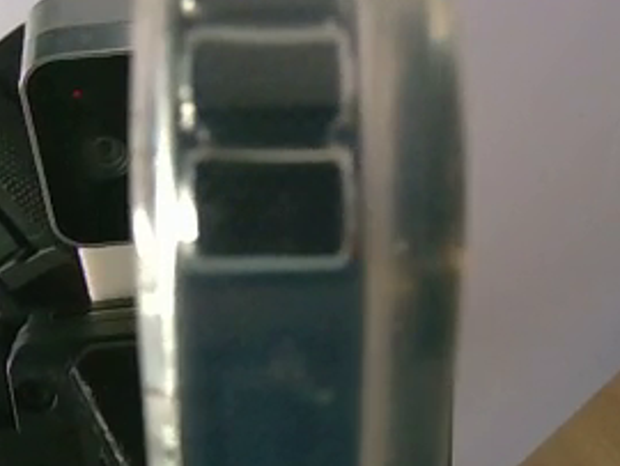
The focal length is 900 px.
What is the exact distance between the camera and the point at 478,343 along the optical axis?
78.9cm

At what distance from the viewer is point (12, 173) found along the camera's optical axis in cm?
24.9

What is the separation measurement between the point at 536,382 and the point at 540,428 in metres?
0.045

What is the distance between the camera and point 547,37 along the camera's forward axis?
2.422ft

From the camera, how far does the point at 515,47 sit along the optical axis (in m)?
0.737

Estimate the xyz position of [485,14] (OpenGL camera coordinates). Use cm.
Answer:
(13.7, 17.0, -73.0)

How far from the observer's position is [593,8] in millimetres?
736

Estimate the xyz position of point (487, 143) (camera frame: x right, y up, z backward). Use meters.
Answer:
(0.145, 0.072, -0.753)

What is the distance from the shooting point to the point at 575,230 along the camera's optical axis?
77.4 cm

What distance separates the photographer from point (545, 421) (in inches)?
31.84

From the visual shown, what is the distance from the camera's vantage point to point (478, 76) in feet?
2.430

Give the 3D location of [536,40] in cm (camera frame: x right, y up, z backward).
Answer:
(17.9, 15.2, -73.8)

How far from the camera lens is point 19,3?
2.286ft

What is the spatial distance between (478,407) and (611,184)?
223mm
